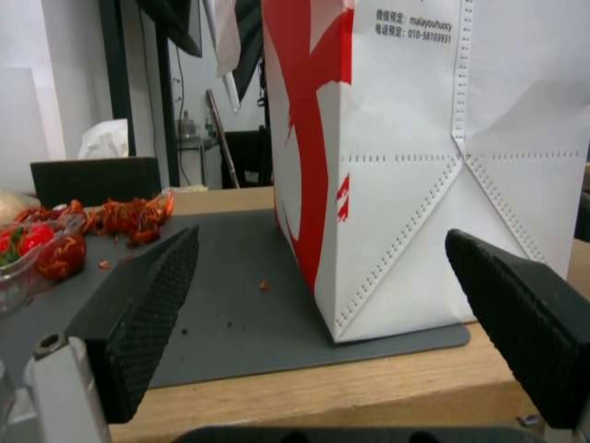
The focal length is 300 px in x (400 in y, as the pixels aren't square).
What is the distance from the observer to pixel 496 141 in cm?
20.7

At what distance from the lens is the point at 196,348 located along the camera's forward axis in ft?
0.701

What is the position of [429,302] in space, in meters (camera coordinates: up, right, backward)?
(-0.043, 0.097, -0.218)

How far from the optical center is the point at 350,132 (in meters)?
0.182

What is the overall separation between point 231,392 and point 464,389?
13.9 centimetres

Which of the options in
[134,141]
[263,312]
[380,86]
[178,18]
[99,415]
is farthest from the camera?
[178,18]

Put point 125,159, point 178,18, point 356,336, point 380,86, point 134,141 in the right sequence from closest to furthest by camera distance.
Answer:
point 380,86 < point 356,336 < point 125,159 < point 134,141 < point 178,18

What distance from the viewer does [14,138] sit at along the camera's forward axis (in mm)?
684

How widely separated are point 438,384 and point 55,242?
38.7 centimetres

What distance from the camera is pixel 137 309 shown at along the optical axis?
80 mm

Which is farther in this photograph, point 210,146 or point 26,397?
point 210,146

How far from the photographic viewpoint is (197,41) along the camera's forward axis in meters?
1.431

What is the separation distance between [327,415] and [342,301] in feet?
0.181

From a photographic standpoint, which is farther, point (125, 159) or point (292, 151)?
point (125, 159)

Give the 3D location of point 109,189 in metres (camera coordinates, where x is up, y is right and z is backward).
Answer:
(0.057, -0.420, -0.670)

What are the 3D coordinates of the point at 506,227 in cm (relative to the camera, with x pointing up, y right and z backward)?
(-0.2, 15.6, -22.2)

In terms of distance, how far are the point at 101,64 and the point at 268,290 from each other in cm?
89.5

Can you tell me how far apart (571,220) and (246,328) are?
260 millimetres

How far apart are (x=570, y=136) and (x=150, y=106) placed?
4.029ft

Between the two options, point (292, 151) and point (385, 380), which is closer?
point (385, 380)

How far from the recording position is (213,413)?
0.164 metres

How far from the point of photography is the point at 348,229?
193mm

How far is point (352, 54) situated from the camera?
0.174 metres
